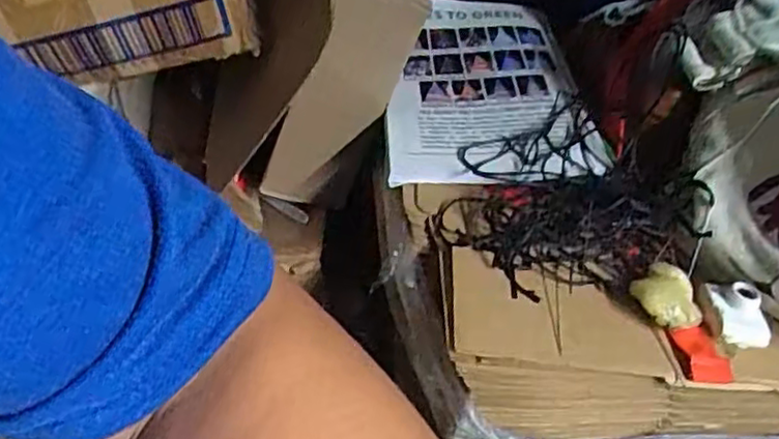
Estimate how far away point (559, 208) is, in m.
0.469
